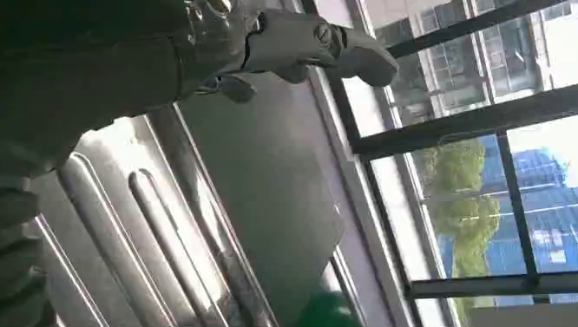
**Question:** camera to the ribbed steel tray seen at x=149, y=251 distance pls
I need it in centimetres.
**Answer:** About 27.6 cm.

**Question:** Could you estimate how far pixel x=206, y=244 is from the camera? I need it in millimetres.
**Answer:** About 317 mm.

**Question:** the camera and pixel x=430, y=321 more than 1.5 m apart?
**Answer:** Yes.

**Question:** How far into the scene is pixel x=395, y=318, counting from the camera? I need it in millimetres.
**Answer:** About 2687 mm.

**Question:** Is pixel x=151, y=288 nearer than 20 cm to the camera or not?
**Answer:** No.

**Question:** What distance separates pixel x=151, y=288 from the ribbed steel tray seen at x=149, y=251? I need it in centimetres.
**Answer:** About 2.7 cm.

